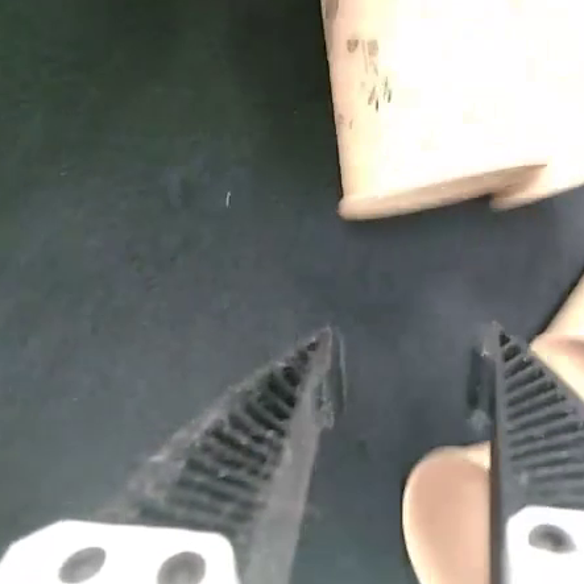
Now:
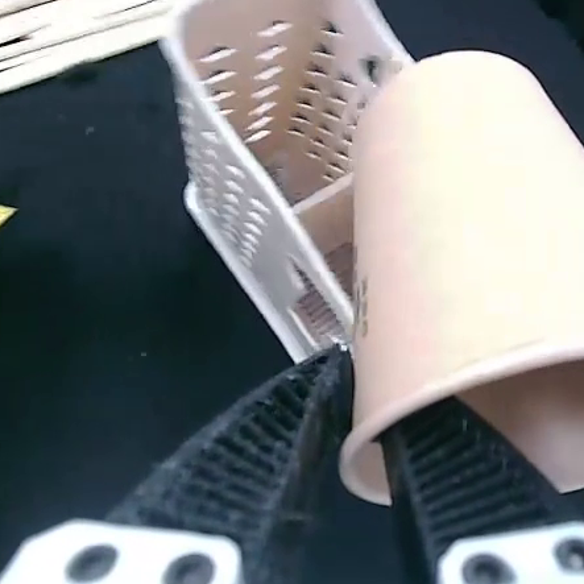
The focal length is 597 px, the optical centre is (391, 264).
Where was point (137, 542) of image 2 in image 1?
on the gripper
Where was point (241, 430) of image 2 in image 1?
on the gripper
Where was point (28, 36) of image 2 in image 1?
out of view
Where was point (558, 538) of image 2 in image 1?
on the gripper
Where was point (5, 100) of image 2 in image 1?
out of view
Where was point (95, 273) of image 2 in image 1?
out of view
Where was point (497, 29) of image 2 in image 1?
out of view
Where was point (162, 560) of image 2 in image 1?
on the gripper
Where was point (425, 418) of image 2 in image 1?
on the gripper
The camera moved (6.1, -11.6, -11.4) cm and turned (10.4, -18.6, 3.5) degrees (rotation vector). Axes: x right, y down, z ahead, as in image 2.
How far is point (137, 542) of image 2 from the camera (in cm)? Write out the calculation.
In image 1: it moves with the camera, so can't triangulate
Depth by eye ≈ 7.6 cm
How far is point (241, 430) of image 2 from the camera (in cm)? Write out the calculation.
In image 1: it moves with the camera, so can't triangulate
Depth by eye ≈ 10.1 cm
